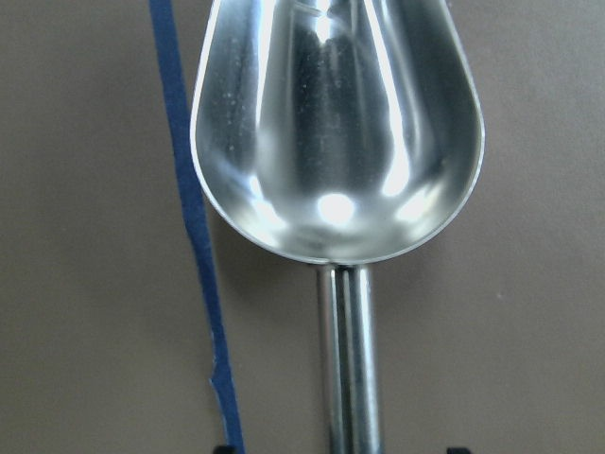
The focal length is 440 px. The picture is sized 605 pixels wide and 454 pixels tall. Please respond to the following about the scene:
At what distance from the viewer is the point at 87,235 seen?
0.188m

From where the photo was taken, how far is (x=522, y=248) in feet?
0.619

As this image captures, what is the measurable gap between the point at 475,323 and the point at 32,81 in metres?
0.219

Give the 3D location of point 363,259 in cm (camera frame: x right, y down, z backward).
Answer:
(2.0, 1.2, -14.9)

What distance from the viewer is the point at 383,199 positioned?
0.172 metres

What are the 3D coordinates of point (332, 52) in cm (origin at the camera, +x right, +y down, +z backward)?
(1.2, -7.2, -18.3)

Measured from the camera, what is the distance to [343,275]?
0.174 meters

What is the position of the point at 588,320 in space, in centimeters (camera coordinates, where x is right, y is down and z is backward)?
(12.2, 4.1, -18.7)

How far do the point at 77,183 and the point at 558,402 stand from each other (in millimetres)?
226

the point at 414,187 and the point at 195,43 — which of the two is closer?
the point at 414,187

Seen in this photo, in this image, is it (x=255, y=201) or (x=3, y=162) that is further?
(x=3, y=162)

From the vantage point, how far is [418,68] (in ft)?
0.580

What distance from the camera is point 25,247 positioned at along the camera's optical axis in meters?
0.188

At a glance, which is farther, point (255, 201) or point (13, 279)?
point (13, 279)

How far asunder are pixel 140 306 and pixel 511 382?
16.1cm

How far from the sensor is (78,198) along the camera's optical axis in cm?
18.9

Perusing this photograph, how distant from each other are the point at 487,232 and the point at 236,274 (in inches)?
4.31

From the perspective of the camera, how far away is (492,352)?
0.186m

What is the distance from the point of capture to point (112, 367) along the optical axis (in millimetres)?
185

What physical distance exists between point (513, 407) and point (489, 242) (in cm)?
7.0

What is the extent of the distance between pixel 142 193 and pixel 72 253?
39mm
